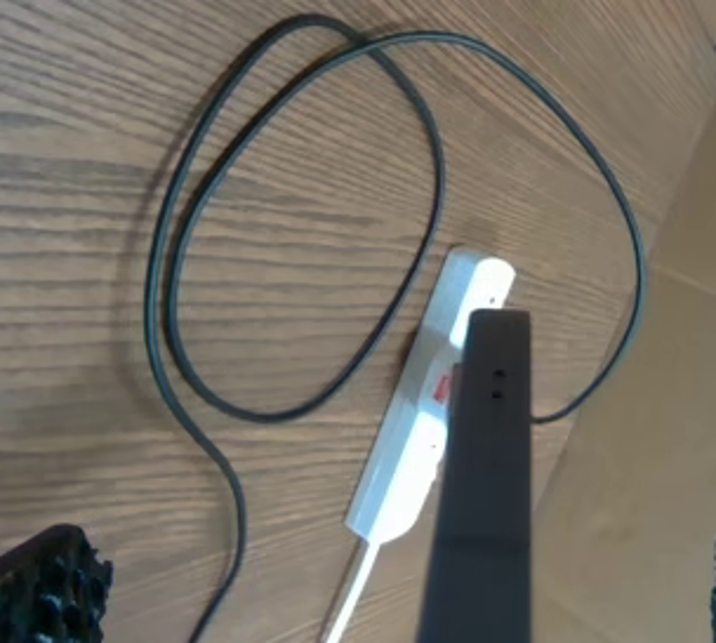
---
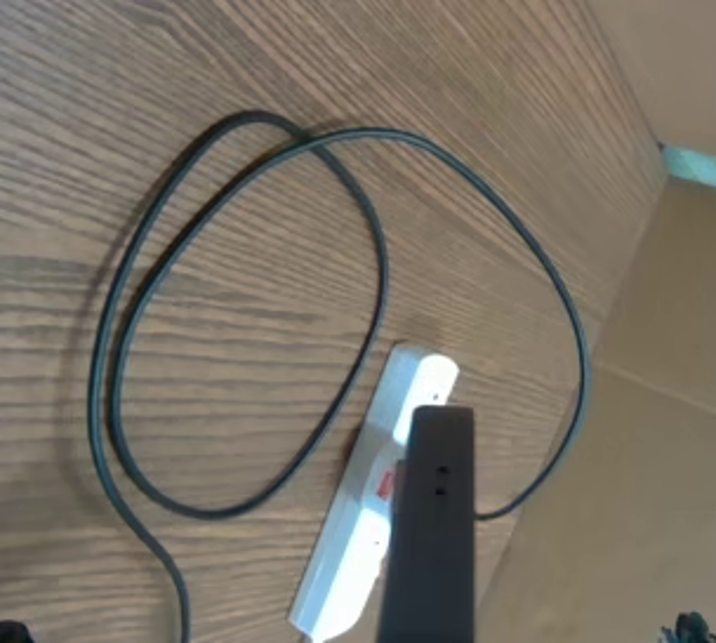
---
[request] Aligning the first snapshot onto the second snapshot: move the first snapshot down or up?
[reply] down
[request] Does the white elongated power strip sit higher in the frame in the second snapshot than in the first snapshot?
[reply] no
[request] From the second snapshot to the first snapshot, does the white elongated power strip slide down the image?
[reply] no
